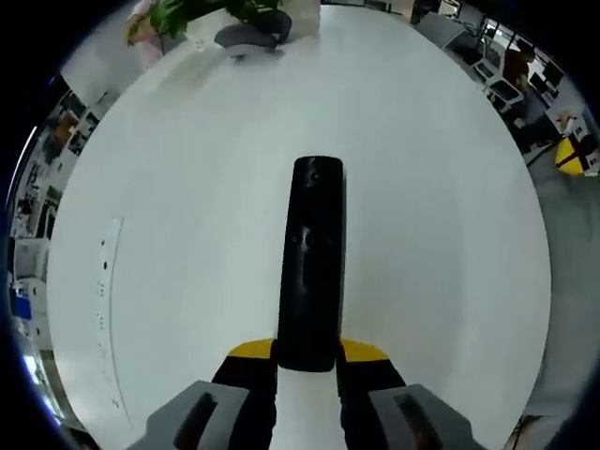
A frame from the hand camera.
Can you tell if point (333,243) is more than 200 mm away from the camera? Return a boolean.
False
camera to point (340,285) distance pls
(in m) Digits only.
0.120
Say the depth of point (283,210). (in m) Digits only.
0.155
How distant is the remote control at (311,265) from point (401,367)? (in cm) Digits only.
11.2
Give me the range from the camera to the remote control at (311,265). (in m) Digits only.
0.115
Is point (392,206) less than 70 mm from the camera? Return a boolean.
False
